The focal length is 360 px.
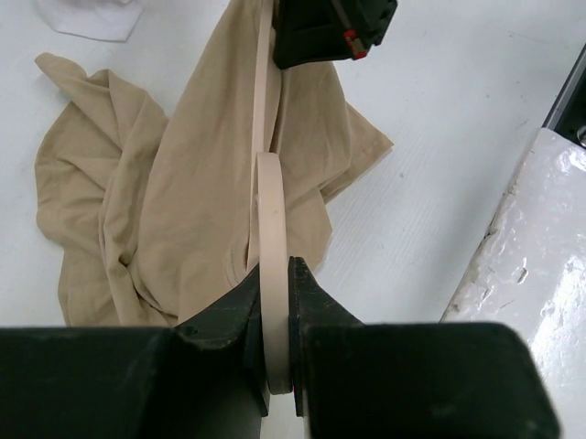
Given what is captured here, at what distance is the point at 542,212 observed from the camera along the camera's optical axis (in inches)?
16.12

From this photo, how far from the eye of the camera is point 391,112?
1.385ft

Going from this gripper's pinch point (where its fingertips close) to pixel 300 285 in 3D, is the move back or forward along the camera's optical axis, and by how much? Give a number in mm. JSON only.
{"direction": "back", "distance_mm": 43}

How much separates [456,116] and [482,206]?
11.1cm

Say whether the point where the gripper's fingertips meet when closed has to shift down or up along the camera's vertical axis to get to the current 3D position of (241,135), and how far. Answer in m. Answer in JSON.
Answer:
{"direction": "up", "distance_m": 0.101}

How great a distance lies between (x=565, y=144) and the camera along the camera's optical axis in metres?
0.419

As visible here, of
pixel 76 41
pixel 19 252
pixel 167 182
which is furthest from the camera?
pixel 76 41

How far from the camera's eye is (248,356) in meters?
0.070

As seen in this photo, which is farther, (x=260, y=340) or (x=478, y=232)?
(x=478, y=232)

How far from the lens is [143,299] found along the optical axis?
0.362 metres

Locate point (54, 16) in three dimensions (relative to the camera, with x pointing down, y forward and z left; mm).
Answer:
(-246, 418, 284)

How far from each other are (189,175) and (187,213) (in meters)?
0.036

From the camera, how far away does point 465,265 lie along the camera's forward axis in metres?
0.400

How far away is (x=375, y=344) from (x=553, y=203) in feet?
1.574

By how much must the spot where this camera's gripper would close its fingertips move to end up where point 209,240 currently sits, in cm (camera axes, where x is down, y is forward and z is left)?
(-0.1, 18.9, 7.6)

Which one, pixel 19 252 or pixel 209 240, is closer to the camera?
pixel 209 240

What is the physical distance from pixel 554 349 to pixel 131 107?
535 millimetres

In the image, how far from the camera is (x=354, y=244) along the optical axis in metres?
0.398

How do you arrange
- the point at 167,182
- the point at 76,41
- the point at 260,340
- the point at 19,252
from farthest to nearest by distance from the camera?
1. the point at 76,41
2. the point at 19,252
3. the point at 167,182
4. the point at 260,340

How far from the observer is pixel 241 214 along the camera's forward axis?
1.093 ft

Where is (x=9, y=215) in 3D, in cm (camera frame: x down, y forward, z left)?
(-1.0, 38.8, 31.3)

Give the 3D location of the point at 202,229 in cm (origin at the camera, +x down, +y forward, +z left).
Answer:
(0.4, 33.9, 8.8)

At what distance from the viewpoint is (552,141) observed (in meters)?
0.420

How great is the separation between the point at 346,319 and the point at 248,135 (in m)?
0.288

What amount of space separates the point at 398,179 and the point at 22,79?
1.476 ft

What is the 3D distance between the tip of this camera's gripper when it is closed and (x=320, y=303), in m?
0.058
